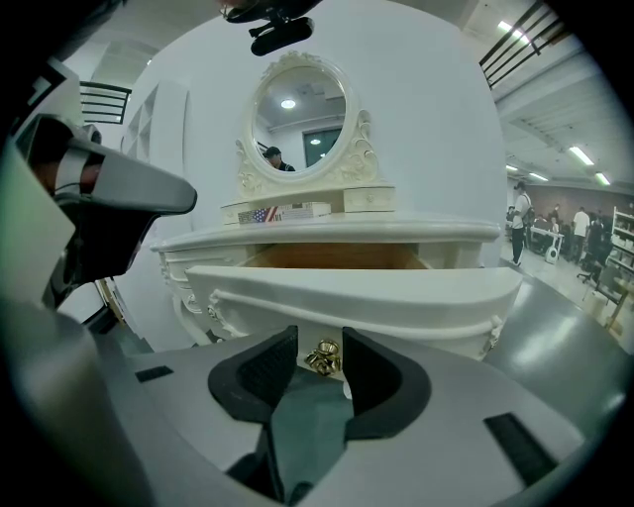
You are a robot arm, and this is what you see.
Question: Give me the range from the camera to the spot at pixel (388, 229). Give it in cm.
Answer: Roughly 18.1 centimetres from the viewpoint.

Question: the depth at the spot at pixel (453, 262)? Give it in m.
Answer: Maybe 0.213 metres.

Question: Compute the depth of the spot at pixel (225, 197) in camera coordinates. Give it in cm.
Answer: It's roughly 71.7 centimetres from the lens.

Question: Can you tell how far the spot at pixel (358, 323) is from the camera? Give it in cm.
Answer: About 10.1 centimetres from the camera.

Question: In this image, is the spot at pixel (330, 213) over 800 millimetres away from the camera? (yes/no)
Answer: no

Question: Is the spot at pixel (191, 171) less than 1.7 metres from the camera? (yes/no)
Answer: yes

